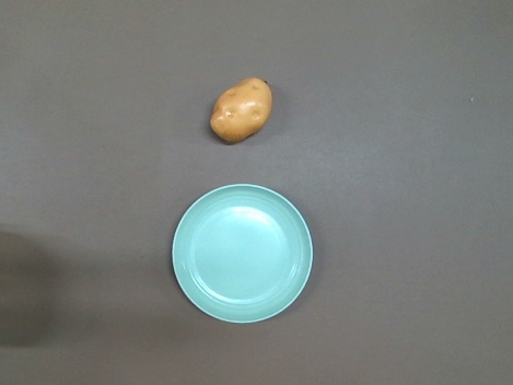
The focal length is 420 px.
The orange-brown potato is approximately 93 mm in width.
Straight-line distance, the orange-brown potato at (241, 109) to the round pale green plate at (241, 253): 198 mm.
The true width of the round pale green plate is 201 mm.
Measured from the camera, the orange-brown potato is 547 mm away.
